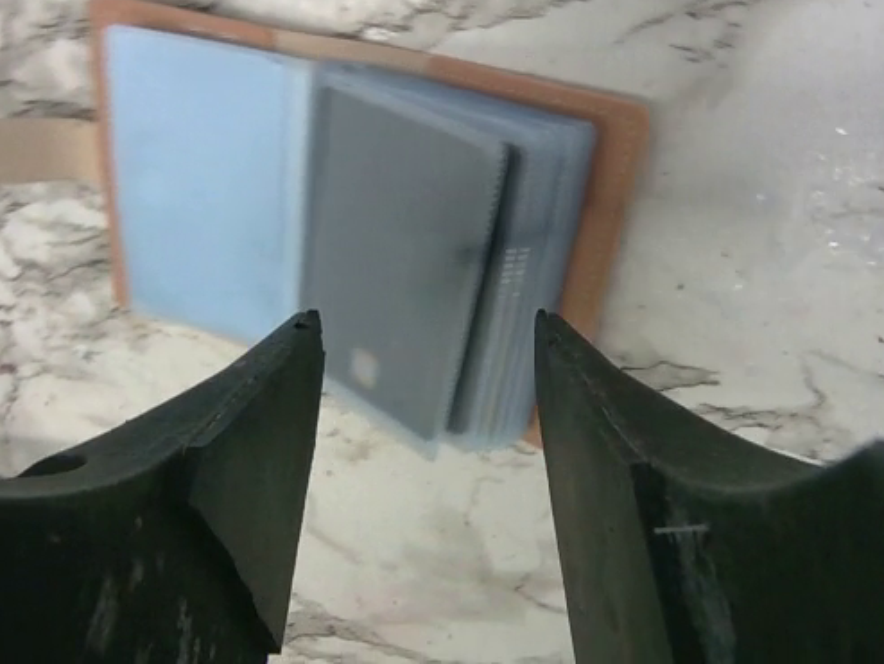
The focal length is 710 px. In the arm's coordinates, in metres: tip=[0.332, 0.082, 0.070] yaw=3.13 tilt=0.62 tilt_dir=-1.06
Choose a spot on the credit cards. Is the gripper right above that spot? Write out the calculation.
Credit cards: pixel (404, 252)
Spot straight below the gripper: (466, 284)
Error right in the image ≈ -0.018 m
Error up in the image ≈ 0.005 m
Image right, in the arm's axes = (cos(yaw), sin(yaw)) = (cos(3.13), sin(3.13)) = (-1.000, 0.012)
Image up, in the arm's axes = (-sin(yaw), cos(yaw)) = (-0.012, -1.000)
Move = error right * image right + error up * image up = -0.018 * (-1.000, 0.012) + 0.005 * (-0.012, -1.000) = (0.018, -0.005) m
Target = tip + move = (0.332, 0.082) + (0.018, -0.005) = (0.350, 0.077) m
Length of the move = sqrt(0.018^2 + (-0.005)^2) = 0.019 m
Lined up (within 0.02 m)? 0.019 < 0.02, so yes
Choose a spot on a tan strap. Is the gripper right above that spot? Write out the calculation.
Tan strap: pixel (0, 153)
Spot straight below the gripper: (466, 284)
Error right in the image ≈ -0.168 m
Error up in the image ≈ 0.020 m
Image right, in the arm's axes = (cos(yaw), sin(yaw)) = (cos(3.13), sin(3.13)) = (-1.000, 0.012)
Image up, in the arm's axes = (-sin(yaw), cos(yaw)) = (-0.012, -1.000)
Move = error right * image right + error up * image up = -0.168 * (-1.000, 0.012) + 0.020 * (-0.012, -1.000) = (0.168, -0.022) m
Target = tip + move = (0.332, 0.082) + (0.168, -0.022) = (0.500, 0.060) m
Length of the move = sqrt(0.168^2 + (-0.022)^2) = 0.169 m
Lined up (within 0.02 m)? 0.169 >= 0.02, so no
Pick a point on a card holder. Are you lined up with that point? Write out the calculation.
Card holder: pixel (615, 189)
Spot straight below the gripper: (466, 284)
Error right in the image ≈ 0.032 m
Error up in the image ≈ 0.019 m
Image right, in the arm's axes = (cos(yaw), sin(yaw)) = (cos(3.13), sin(3.13)) = (-1.000, 0.012)
Image up, in the arm's axes = (-sin(yaw), cos(yaw)) = (-0.012, -1.000)
Move = error right * image right + error up * image up = 0.032 * (-1.000, 0.012) + 0.019 * (-0.012, -1.000) = (-0.032, -0.019) m
Target = tip + move = (0.332, 0.082) + (-0.032, -0.019) = (0.300, 0.063) m
Length of the move = sqrt((-0.032)^2 + (-0.019)^2) = 0.037 m
Lined up (within 0.02 m)? 0.037 >= 0.02, so no
